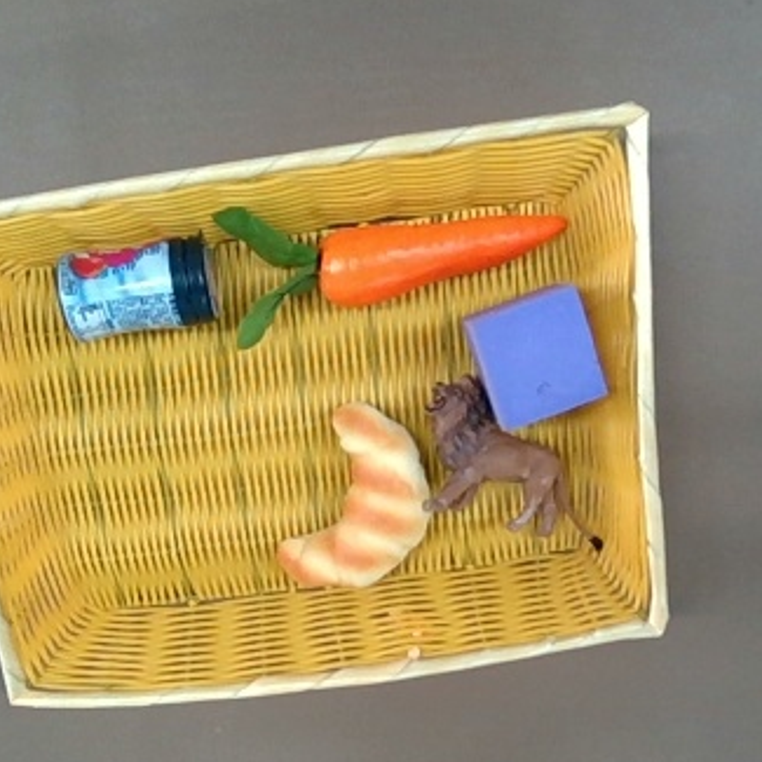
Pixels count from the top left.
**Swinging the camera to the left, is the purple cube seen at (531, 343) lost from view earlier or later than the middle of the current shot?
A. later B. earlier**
B

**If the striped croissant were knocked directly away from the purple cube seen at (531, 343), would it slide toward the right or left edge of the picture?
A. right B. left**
B

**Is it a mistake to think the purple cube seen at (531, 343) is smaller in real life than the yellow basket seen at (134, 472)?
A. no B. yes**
A

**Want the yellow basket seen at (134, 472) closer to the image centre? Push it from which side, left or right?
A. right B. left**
B

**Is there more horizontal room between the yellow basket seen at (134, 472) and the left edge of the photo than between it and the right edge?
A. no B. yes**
A

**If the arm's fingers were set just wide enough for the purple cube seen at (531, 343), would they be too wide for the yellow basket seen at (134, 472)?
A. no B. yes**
A

